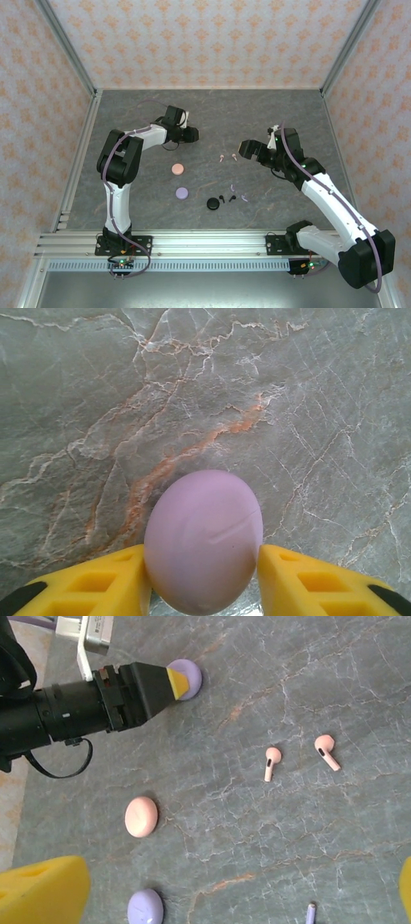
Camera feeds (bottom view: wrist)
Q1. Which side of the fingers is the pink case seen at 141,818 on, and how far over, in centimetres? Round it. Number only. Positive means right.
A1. -12

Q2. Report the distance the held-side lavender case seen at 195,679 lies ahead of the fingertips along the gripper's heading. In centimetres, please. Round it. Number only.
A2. 30

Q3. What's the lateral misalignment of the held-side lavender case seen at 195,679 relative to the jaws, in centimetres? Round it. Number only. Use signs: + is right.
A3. -6

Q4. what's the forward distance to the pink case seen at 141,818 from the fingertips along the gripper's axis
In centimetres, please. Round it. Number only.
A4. 23

